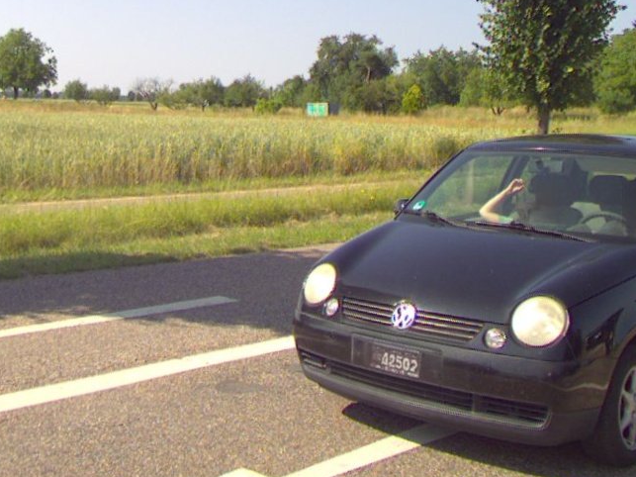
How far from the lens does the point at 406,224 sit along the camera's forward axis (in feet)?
18.0

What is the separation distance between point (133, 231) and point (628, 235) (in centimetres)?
892

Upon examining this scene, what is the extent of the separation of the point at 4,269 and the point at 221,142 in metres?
14.7

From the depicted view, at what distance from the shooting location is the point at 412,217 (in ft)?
18.5

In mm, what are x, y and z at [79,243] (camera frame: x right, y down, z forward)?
(-2910, 95, 11858)

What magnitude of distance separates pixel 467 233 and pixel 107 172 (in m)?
15.2

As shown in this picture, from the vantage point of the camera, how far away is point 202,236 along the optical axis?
13.5 m

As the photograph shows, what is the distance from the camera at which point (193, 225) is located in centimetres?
1432

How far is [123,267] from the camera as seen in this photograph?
980 centimetres

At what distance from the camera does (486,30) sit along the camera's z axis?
22541 millimetres

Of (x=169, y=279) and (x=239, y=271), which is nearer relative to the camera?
(x=169, y=279)

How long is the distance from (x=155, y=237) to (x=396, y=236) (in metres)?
8.26

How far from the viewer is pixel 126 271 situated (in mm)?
9468

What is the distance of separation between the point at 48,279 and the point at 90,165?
10951mm

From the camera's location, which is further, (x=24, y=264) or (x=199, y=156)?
(x=199, y=156)

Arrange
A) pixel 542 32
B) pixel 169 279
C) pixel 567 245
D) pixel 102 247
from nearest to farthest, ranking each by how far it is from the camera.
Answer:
pixel 567 245 < pixel 169 279 < pixel 102 247 < pixel 542 32

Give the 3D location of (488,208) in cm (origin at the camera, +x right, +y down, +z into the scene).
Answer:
(102, -19, 647)

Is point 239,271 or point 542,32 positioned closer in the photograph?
point 239,271

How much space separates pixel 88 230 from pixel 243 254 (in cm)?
265

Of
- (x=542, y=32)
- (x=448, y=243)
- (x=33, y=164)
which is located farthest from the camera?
(x=542, y=32)

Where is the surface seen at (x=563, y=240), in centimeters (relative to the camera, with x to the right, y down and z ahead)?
(116, 0, 519)

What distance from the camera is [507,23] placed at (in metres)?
22.0

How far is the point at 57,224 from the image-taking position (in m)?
12.4
